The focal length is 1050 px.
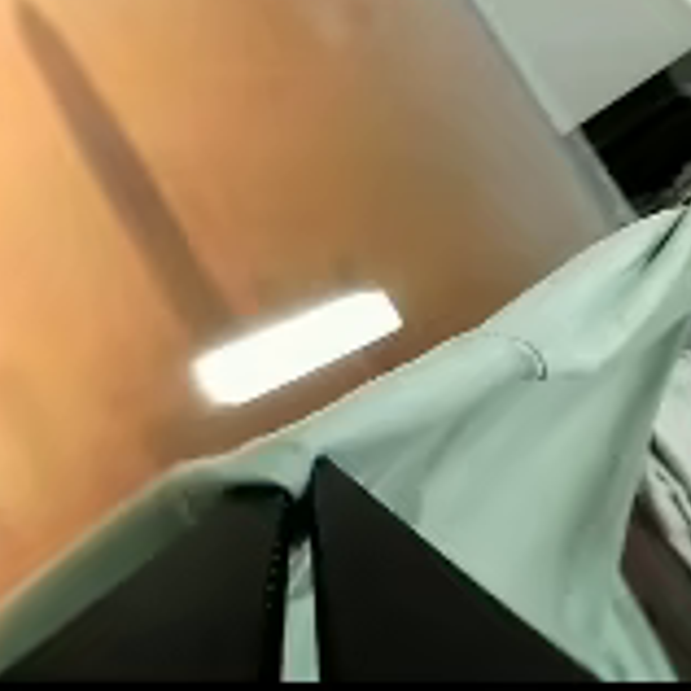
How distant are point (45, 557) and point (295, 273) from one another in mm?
297

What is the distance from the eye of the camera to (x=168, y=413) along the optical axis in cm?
56.7

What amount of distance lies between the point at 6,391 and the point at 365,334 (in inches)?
11.59

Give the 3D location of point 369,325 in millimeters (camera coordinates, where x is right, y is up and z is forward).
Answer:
(17, 14, 743)

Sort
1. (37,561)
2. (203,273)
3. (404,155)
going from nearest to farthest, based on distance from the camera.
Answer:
(37,561)
(203,273)
(404,155)

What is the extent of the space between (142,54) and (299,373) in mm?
242

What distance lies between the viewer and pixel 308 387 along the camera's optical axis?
0.663 m

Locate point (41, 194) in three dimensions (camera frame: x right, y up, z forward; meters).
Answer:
(-0.168, 0.084, 0.574)

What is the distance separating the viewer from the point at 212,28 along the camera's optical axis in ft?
2.537

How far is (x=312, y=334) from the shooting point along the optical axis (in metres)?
0.691

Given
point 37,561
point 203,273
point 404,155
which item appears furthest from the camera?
point 404,155

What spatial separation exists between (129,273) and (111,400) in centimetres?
8.8

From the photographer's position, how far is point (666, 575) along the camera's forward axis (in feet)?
2.910

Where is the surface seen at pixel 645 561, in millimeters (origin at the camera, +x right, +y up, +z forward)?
(244, -177, 870)

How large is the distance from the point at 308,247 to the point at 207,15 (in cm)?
19.9

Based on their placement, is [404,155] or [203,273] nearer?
[203,273]

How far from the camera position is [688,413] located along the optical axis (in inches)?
41.52

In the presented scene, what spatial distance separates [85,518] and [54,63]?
0.293m

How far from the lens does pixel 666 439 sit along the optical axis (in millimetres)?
982

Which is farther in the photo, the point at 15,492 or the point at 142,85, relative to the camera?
the point at 142,85

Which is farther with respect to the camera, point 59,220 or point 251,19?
point 251,19

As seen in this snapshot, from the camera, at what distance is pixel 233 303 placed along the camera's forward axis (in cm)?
64.9

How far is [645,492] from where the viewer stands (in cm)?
91.9
